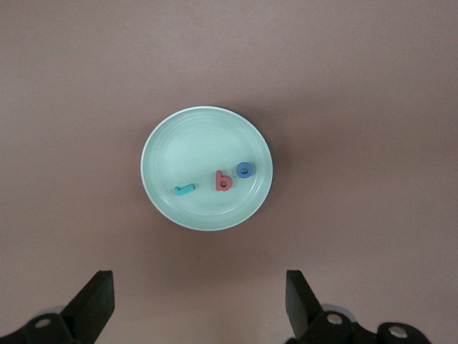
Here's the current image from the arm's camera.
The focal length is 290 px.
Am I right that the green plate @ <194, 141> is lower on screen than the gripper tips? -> no
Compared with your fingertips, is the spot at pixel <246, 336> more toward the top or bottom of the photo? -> bottom
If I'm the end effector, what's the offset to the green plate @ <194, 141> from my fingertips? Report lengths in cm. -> 2.8 cm left, 7.5 cm up, 28.9 cm forward
